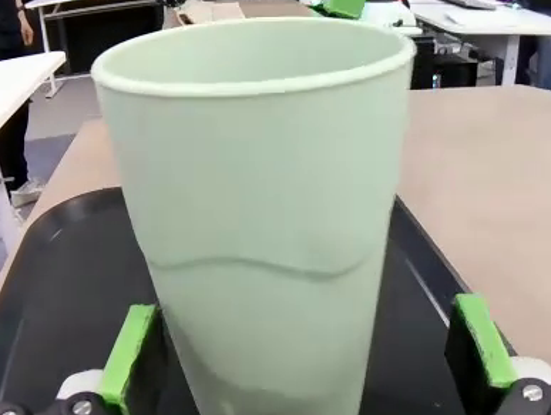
| the surface at (x=359, y=218) or the surface at (x=550, y=157) in front | The surface at (x=359, y=218). |
| the surface at (x=335, y=410) or the surface at (x=51, y=325) in front | The surface at (x=335, y=410). |
| the surface at (x=490, y=29) or the surface at (x=248, y=324) in front | The surface at (x=248, y=324). |
| distance from camera to the surface at (x=87, y=267) | 12.9in. |
| direct distance the surface at (x=335, y=410)–the surface at (x=490, y=29) | 65.3in. |
